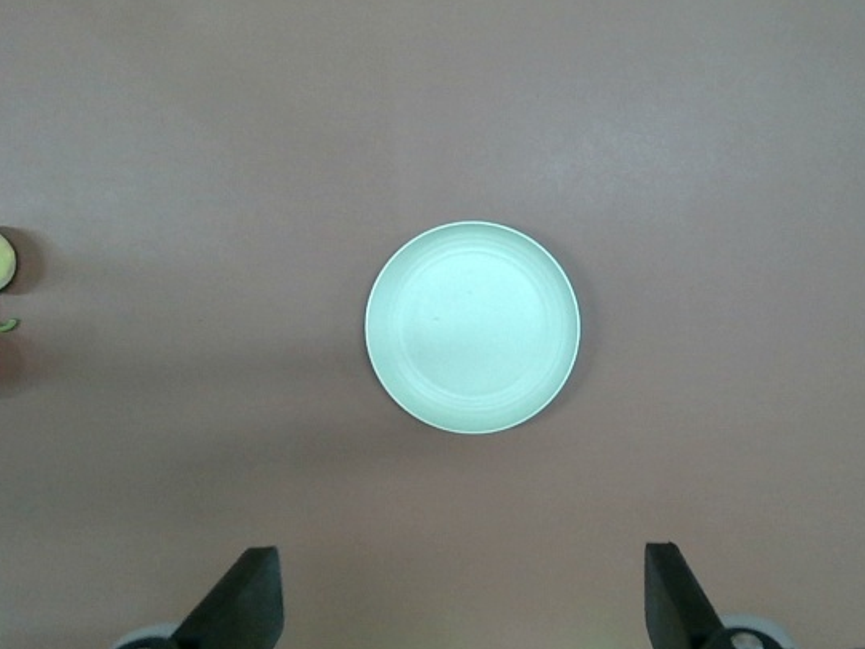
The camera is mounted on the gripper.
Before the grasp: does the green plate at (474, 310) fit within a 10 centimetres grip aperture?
no
